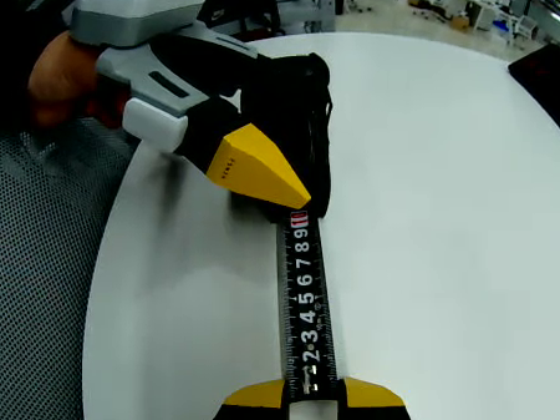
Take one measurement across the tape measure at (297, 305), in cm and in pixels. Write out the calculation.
Physical size ≈ 2.2 cm
Endpoints: (280, 307), (327, 304)
Size in pixels = √((327 - 280)² + (307 - 304)²) = 47 px
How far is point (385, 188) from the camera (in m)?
0.175
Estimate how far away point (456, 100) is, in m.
0.224
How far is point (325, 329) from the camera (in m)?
0.115
